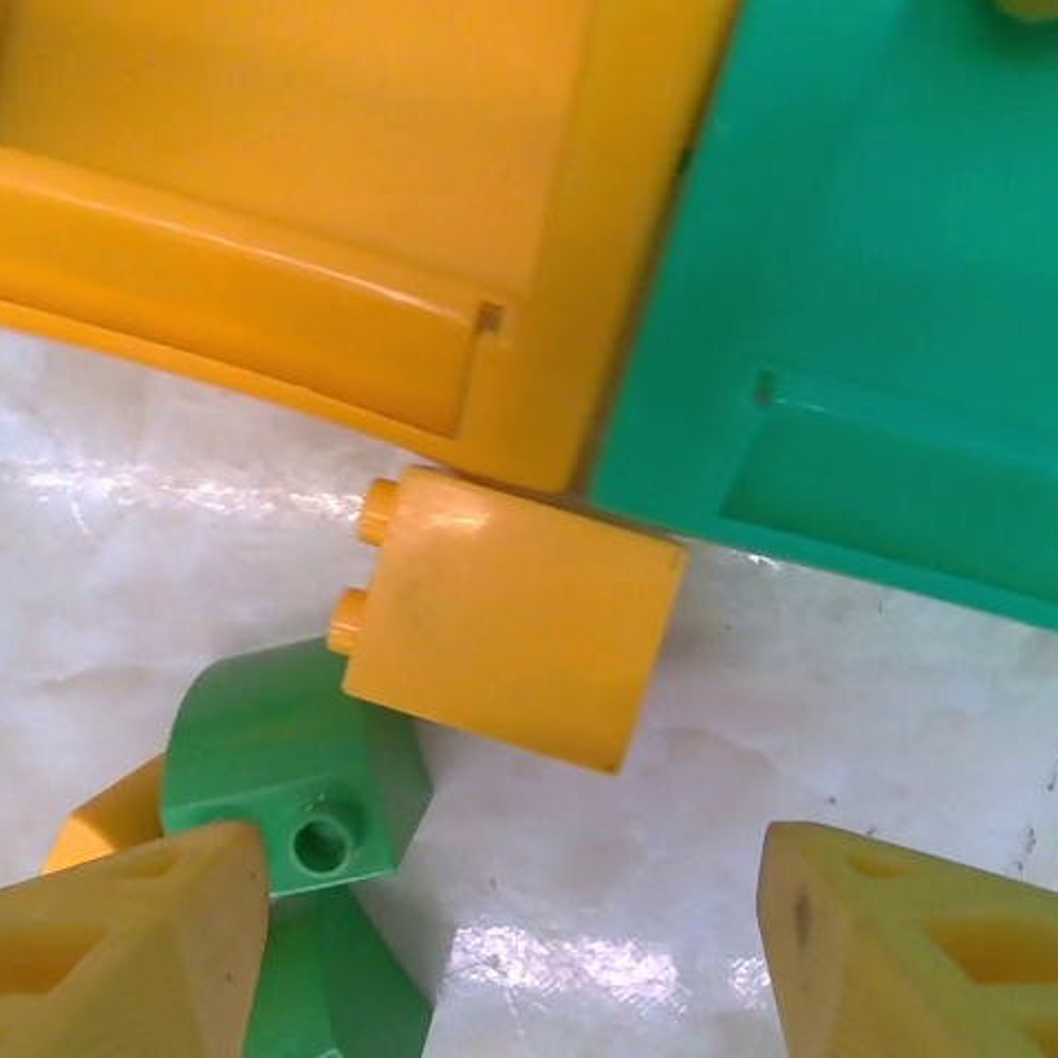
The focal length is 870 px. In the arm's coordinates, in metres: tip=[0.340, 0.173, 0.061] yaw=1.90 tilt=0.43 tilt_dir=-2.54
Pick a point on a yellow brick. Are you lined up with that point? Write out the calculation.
Yellow brick: at (508, 618)
Where the gripper would land: (547, 736)
Offset right in the picture ~ -0.002 m
Offset up in the picture ~ 0.025 m
Picture right, in the arm's axes = (cos(yaw), sin(yaw)) = (cos(1.90), sin(1.90)) = (-0.323, 0.946)
Picture up, in the arm's axes = (-sin(yaw), cos(yaw)) = (-0.946, -0.323)
Move = offset right * picture right + offset up * picture up = -0.002 * (-0.323, 0.946) + 0.025 * (-0.946, -0.323) = (-0.023, -0.010) m
Target = tip + move = (0.340, 0.173) + (-0.023, -0.010) = (0.317, 0.163) m
Length of the move = sqrt((-0.023)**2 + (-0.010)**2) = 0.025 m
Lined up (within 0.02 m)? 0.025 >= 0.02, so no
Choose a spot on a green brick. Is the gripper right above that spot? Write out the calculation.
Green brick: at (292, 772)
Where the gripper would land: (547, 736)
Offset right in the picture ~ -0.032 m
Offset up in the picture ~ 0.002 m
Picture right, in the arm's axes = (cos(yaw), sin(yaw)) = (cos(1.90), sin(1.90)) = (-0.323, 0.946)
Picture up, in the arm's axes = (-sin(yaw), cos(yaw)) = (-0.946, -0.323)
Move = offset right * picture right + offset up * picture up = -0.032 * (-0.323, 0.946) + 0.002 * (-0.946, -0.323) = (0.008, -0.031) m
Target = tip + move = (0.340, 0.173) + (0.008, -0.031) = (0.348, 0.142) m
Length of the move = sqrt(0.008**2 + (-0.031)**2) = 0.032 m
Lined up (within 0.02 m)? 0.032 >= 0.02, so no
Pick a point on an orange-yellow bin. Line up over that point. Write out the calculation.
Orange-yellow bin: at (243, 177)
Where the gripper would land: (547, 736)
Offset right in the picture ~ -0.048 m
Offset up in the picture ~ 0.092 m
Picture right, in the arm's axes = (cos(yaw), sin(yaw)) = (cos(1.90), sin(1.90)) = (-0.323, 0.946)
Picture up, in the arm's axes = (-sin(yaw), cos(yaw)) = (-0.946, -0.323)
Move = offset right * picture right + offset up * picture up = -0.048 * (-0.323, 0.946) + 0.092 * (-0.946, -0.323) = (-0.072, -0.075) m
Target = tip + move = (0.340, 0.173) + (-0.072, -0.075) = (0.268, 0.098) m
Length of the move = sqrt((-0.072)**2 + (-0.075)**2) = 0.104 m
Lined up to begin with (within 0.02 m)? 0.104 >= 0.02, so no
